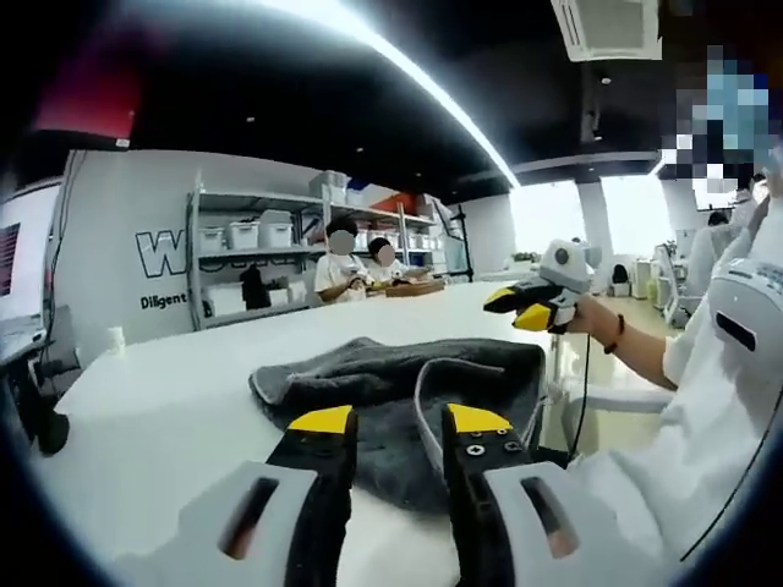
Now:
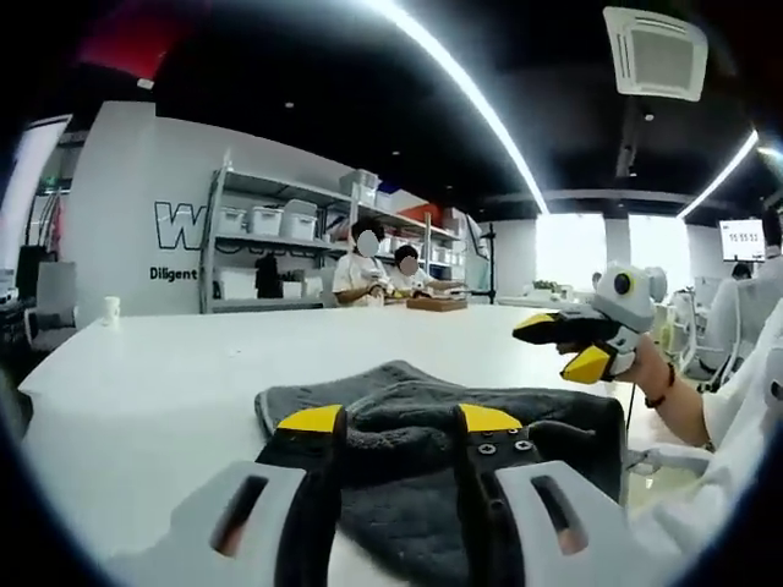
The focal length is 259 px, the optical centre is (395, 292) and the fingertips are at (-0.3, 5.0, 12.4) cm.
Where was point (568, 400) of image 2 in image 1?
[476, 345]
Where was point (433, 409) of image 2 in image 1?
[372, 361]
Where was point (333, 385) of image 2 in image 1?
[309, 362]
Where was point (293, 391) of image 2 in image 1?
[278, 370]
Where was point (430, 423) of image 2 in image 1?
[369, 371]
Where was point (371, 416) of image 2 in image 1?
[332, 372]
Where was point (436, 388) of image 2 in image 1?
[376, 348]
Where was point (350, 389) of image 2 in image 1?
[323, 363]
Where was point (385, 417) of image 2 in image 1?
[341, 371]
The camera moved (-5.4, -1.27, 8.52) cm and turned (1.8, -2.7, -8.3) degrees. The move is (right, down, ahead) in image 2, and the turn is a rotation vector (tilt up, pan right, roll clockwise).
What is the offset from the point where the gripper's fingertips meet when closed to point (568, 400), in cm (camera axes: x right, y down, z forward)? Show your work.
Same point in image 1: (476, 345)
Lens distortion: too large to triangulate
Depth by eye ≈ 16.7 cm
Right of the camera ≈ 14.4 cm
Down from the camera ≈ 9.0 cm
From the fingertips = (right, down, depth) − fingertips = (14.4, 9.0, 16.7) − (-0.3, 5.0, 12.4) = (14.7, 4.0, 4.3) cm
Is that point where the fingertips would close? no
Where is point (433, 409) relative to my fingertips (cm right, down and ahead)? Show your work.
Same point in image 1: (372, 361)
Lens distortion: too large to triangulate
Depth by eye ≈ 19.4 cm
Right of the camera ≈ 3.1 cm
Down from the camera ≈ 9.5 cm
From the fingertips = (right, down, depth) − fingertips = (3.1, 9.5, 19.4) − (-0.3, 5.0, 12.4) = (3.4, 4.5, 7.0) cm
Is that point where the fingertips would close? no
